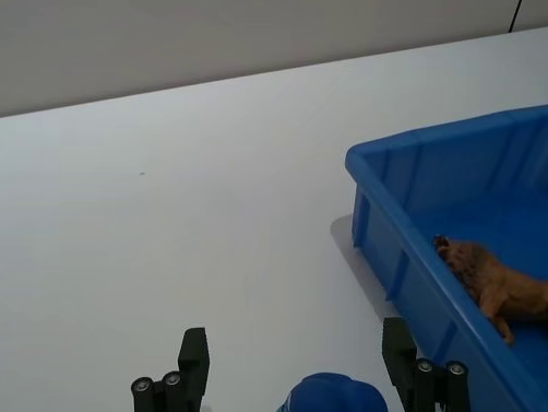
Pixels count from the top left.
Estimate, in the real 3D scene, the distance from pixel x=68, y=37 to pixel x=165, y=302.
28.1 cm
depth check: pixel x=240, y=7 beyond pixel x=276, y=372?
yes
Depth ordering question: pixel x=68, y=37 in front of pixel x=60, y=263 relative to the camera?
no
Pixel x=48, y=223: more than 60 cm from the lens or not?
no
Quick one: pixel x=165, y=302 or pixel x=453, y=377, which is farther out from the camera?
pixel x=165, y=302
